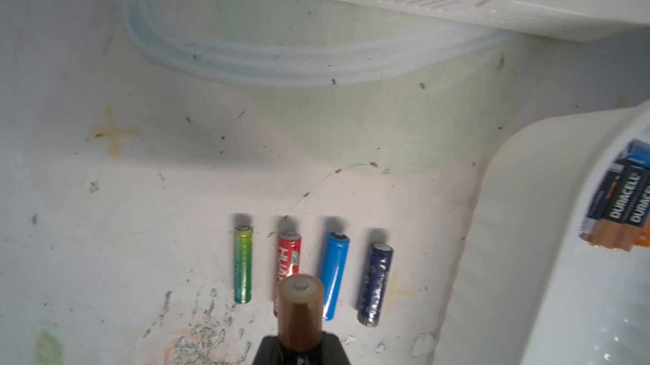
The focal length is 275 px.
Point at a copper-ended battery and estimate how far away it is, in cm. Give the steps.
Pixel: (300, 315)
Edges: (276, 312), (322, 313)
Span in pixels = √((322 - 276)² + (313 - 312)²) = 46 px
Actual span ≈ 1.4 cm
Distance = focal length · actual span / span in pixels = 275 · 1.4 / 46 = 8.4 cm
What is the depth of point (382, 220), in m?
0.168
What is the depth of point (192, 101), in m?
0.143
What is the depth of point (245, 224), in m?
0.159
